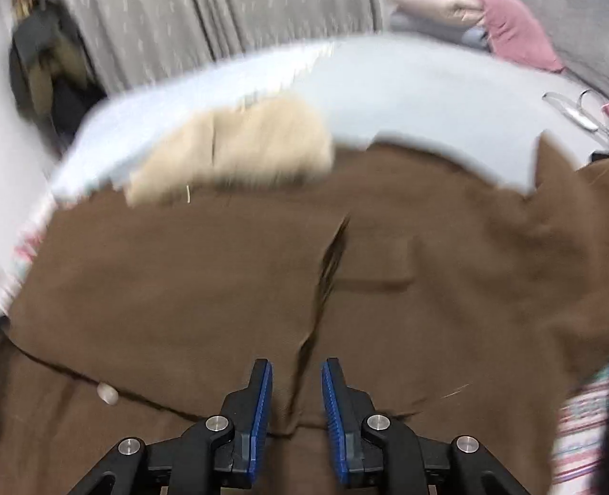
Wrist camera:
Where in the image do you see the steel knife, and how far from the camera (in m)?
Not in view

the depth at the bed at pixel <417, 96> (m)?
0.463 meters

